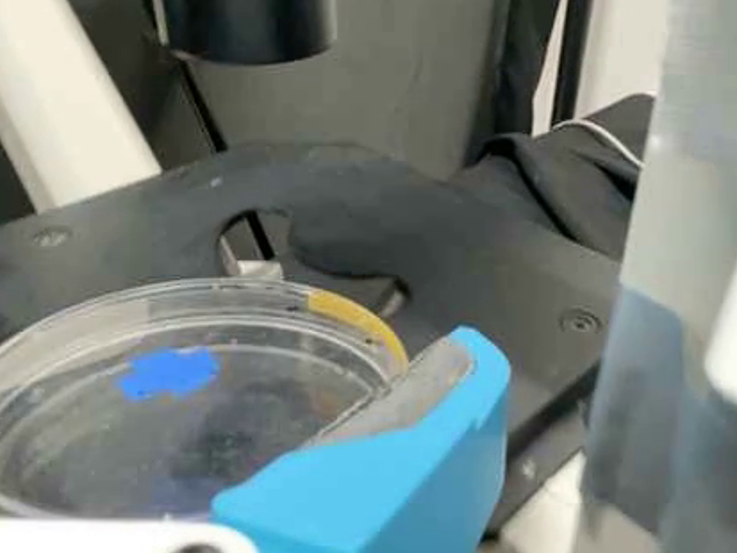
Q1. Measured from the camera, is the surface at (50, 66) farther than the surface at (661, 157)? Yes or no?
A1. yes

Q2. Depth reading at the surface at (20, 61)? Give it in meters.
A2. 0.33 m

Q3. The surface at (74, 189) — depth? Give it in meters.
A3. 0.32 m

Q4. What is the distance between the camera and the surface at (671, 81)? Give it in meters.
A4. 0.09 m

